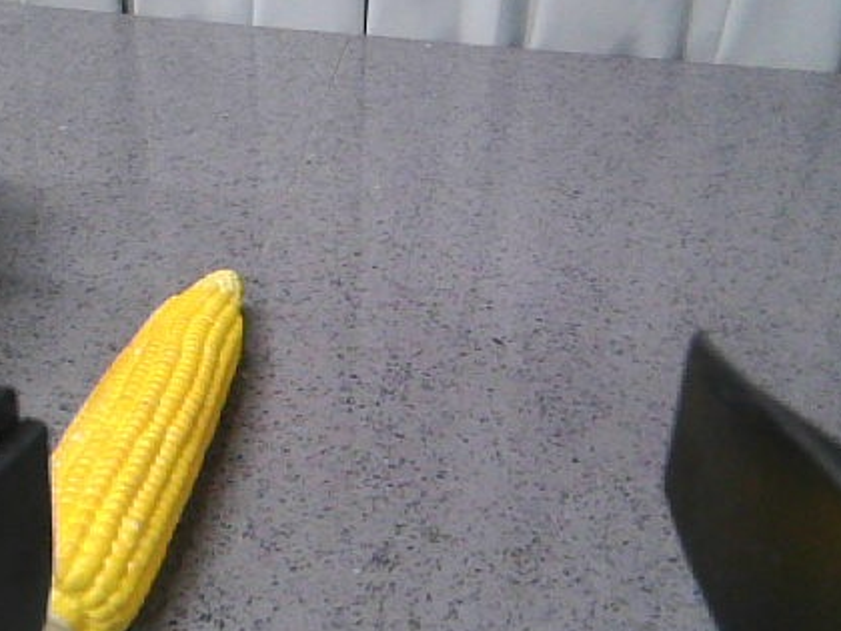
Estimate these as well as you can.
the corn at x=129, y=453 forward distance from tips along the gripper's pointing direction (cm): 18
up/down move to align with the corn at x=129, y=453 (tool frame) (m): down: 0.13
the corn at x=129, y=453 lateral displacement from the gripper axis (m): left: 0.07
